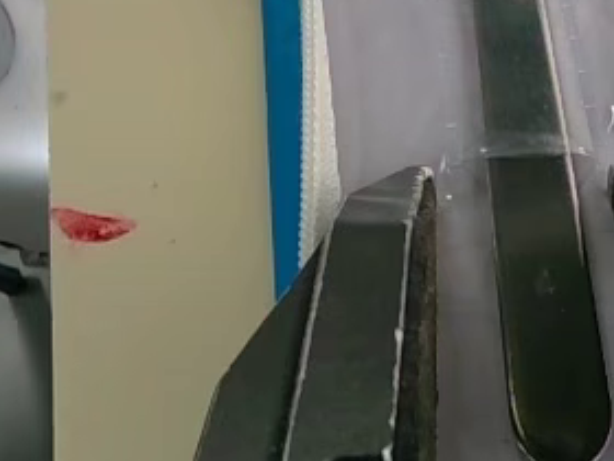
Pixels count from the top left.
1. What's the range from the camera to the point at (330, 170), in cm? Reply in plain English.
9.7 centimeters or so.
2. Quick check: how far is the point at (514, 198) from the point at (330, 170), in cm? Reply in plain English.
Close to 2.1 centimeters.
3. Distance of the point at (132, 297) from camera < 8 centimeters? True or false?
false
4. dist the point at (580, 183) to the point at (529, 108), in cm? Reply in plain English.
About 1.1 centimeters, straight-line.
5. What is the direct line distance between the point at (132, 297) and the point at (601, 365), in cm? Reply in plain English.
Around 5.1 centimeters.
